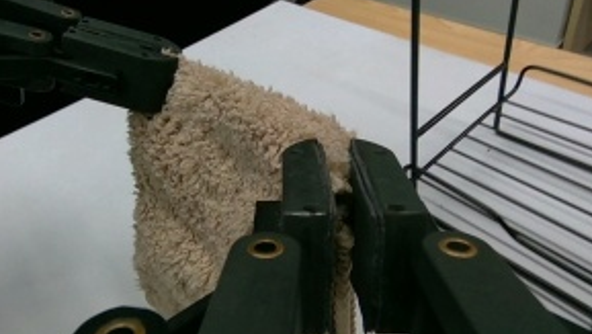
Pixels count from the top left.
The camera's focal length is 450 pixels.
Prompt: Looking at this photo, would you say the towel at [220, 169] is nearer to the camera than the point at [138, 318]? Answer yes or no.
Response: No

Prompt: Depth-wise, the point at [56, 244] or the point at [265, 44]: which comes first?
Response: point at [56, 244]

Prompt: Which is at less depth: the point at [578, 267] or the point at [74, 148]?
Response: point at [578, 267]

